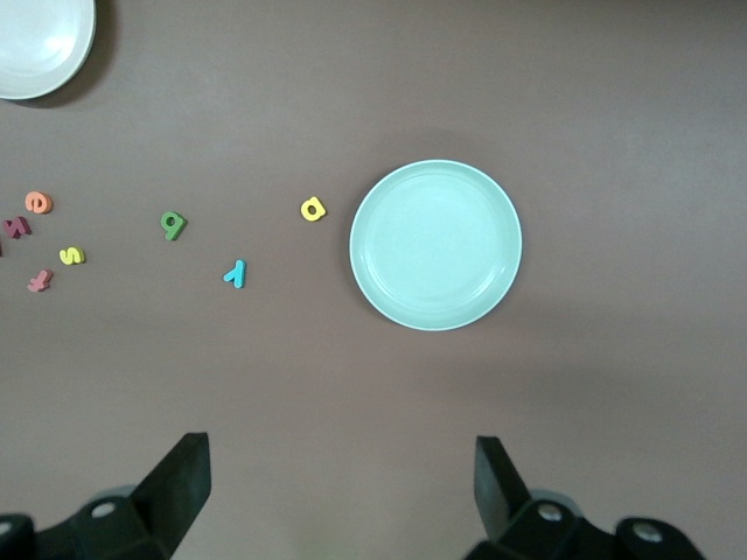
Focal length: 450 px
How far away is the blue plate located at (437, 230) from the hand's fingertips?
Roughly 40.1cm.
